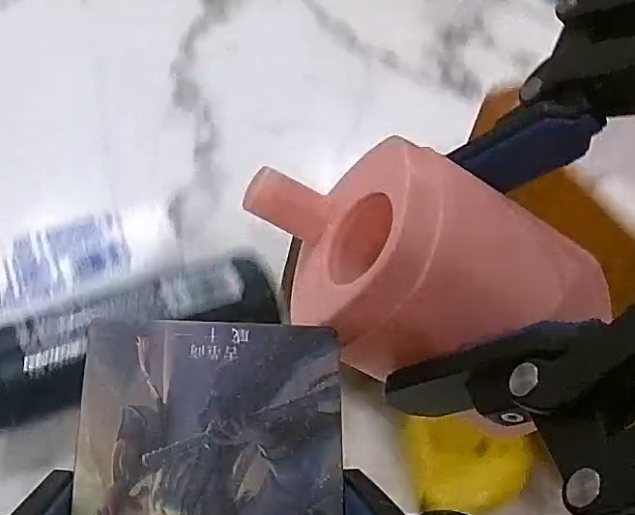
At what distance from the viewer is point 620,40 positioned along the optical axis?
6.17 inches

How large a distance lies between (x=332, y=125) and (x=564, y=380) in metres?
0.332

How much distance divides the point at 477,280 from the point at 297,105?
0.306 meters

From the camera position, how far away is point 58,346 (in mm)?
259

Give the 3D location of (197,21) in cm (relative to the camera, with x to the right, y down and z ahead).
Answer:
(-8.2, -17.2, 50.0)

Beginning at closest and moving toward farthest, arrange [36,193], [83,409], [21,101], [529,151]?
[83,409]
[529,151]
[36,193]
[21,101]

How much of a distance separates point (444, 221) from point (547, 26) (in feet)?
1.783

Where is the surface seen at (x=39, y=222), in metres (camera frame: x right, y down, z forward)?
(-0.137, -0.019, 0.340)

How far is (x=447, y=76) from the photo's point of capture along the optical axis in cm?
51.5

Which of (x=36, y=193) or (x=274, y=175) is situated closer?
(x=274, y=175)

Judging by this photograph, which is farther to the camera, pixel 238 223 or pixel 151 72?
pixel 151 72

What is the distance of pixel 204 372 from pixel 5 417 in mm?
141

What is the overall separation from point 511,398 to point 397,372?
0.041 metres

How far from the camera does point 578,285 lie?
17.1 centimetres

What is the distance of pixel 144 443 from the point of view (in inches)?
5.46

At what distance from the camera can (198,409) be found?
0.473ft

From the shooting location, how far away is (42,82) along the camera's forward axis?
419 millimetres

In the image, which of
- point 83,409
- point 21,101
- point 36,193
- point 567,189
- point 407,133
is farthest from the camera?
point 407,133

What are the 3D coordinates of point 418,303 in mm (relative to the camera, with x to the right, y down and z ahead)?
(23, 10, 162)

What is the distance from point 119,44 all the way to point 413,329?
371mm

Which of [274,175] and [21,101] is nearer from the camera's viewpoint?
[274,175]

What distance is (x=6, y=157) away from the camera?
0.367 meters

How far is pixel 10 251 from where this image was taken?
30.3 centimetres
